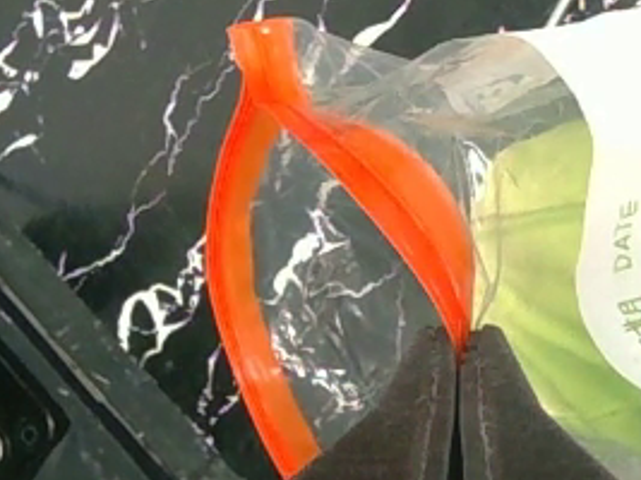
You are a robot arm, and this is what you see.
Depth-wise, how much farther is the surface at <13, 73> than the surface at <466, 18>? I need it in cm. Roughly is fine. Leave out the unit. 10
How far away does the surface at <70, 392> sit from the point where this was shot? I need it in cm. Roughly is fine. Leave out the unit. 48
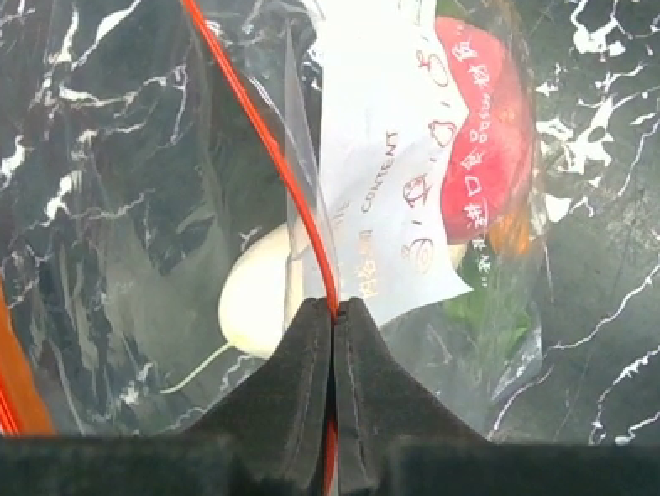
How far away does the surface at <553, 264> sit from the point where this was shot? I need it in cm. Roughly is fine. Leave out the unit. 36
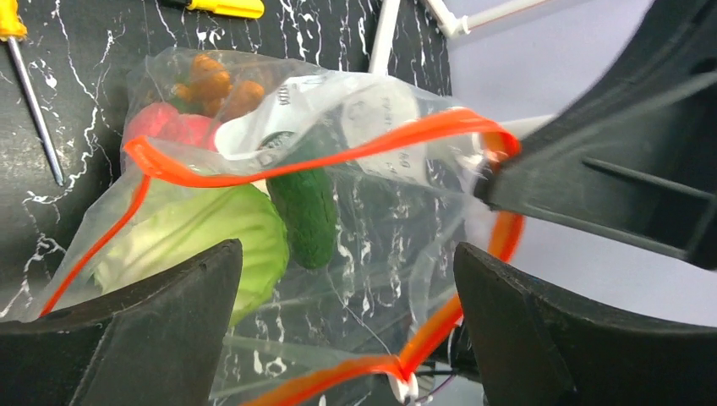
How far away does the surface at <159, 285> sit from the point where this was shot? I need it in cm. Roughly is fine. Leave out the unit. 9
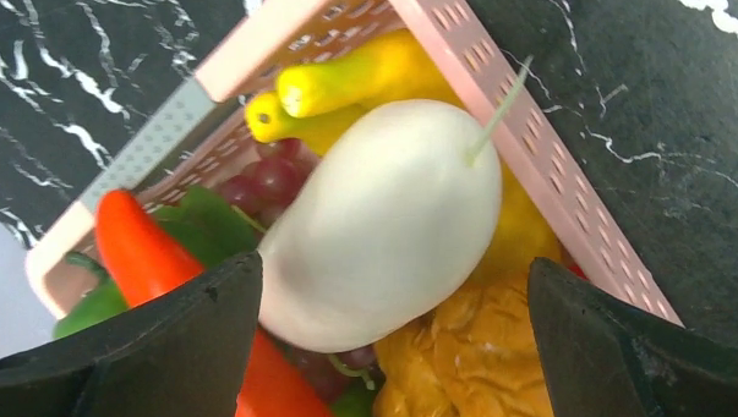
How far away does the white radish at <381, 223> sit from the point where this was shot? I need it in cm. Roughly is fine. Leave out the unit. 13
